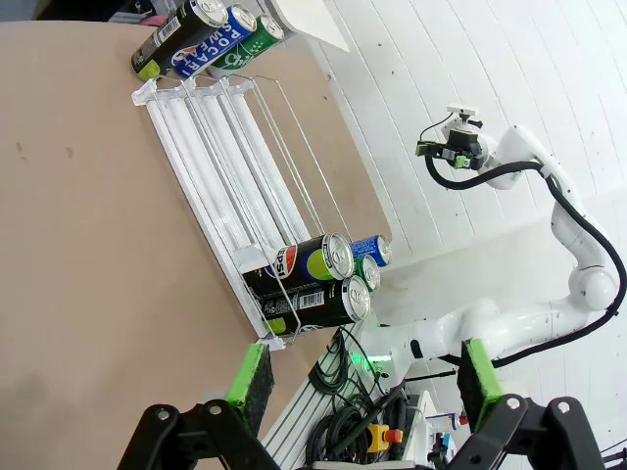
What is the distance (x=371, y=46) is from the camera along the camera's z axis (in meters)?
1.75

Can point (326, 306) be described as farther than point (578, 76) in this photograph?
No

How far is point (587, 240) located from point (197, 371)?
76.2 centimetres

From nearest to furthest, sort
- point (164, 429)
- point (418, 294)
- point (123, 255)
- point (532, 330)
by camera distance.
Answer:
1. point (164, 429)
2. point (123, 255)
3. point (532, 330)
4. point (418, 294)

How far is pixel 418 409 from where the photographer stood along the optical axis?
106.3 centimetres

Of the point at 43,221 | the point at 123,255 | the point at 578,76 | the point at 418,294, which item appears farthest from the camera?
the point at 418,294

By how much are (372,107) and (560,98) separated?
3.513 feet

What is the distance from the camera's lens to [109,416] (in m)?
0.26

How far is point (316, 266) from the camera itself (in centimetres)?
38.9

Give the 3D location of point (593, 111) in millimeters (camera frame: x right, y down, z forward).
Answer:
(1510, -692, 1387)

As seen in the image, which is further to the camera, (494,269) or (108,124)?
(494,269)

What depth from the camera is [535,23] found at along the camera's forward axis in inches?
53.82

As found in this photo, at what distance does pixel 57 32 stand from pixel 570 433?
532 mm

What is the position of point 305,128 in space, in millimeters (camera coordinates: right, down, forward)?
(-16, -241, 748)

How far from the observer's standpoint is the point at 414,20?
161.1 centimetres

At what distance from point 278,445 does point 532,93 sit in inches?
75.28

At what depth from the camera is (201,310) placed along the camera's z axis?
39.5 cm

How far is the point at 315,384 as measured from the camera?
0.77 metres

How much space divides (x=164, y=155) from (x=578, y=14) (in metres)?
2.15

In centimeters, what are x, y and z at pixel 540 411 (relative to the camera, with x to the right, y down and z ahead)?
(7.3, 5.5, 8.8)

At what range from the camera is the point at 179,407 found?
0.33 metres

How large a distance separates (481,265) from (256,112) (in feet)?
5.36

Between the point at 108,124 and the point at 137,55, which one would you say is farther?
the point at 137,55
